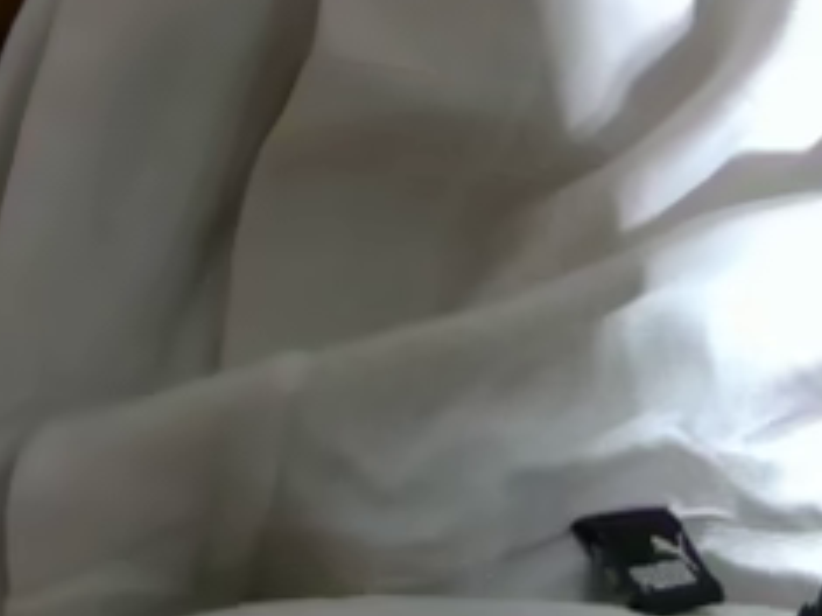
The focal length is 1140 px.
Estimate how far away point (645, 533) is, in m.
0.136
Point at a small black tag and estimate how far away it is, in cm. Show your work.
Pixel: (638, 558)
Endpoints: (621, 513), (678, 613)
Apparent size = sqrt((678 - 621)**2 + (613 - 513)**2) = 115 px
Actual size ~ 1.3 cm
Distance from the camera = focal length * actual size / apparent size = 1140 * 1.3 / 115 = 12.9 cm
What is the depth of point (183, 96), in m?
0.105
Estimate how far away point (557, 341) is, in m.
0.124
